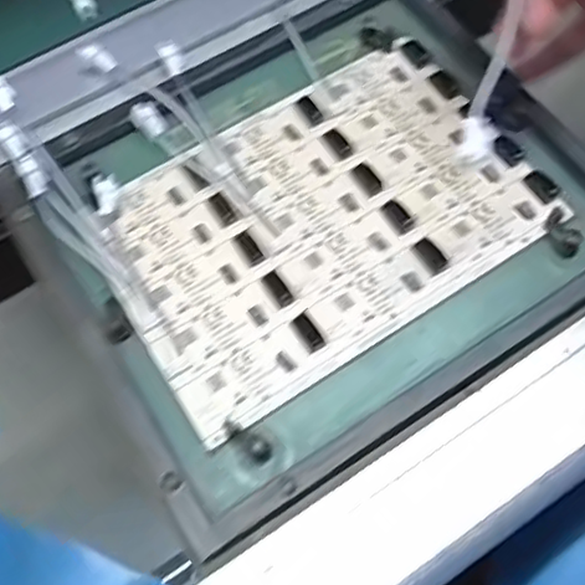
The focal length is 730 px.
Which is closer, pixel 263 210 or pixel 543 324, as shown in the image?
pixel 543 324

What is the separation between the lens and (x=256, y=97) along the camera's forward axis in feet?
1.183

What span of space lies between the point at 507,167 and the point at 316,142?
3.62 inches

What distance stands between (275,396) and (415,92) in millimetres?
169

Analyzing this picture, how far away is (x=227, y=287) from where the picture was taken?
32.3 centimetres

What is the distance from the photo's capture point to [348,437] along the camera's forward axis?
290mm

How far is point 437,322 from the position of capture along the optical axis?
0.313 m

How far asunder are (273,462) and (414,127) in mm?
174

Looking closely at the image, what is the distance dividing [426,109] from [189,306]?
152mm

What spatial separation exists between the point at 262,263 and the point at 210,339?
41 mm

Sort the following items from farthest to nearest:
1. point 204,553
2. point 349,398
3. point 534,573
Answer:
point 534,573 → point 349,398 → point 204,553

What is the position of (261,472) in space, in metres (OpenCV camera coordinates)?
(-0.012, 0.071, 0.293)

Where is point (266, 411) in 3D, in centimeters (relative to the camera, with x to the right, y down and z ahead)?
(-1.1, 4.9, 30.2)

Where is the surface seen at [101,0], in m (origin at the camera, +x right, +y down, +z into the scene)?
(-0.105, -0.160, 0.390)

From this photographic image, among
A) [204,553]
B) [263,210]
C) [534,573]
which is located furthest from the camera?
[534,573]

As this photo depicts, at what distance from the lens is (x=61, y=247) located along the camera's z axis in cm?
32.7

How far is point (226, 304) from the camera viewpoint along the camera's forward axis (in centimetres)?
32.0

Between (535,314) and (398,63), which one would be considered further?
(398,63)

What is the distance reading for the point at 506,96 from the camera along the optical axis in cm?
34.6

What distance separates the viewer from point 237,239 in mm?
330

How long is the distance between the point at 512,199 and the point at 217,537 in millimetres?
197

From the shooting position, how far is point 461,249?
12.88 inches
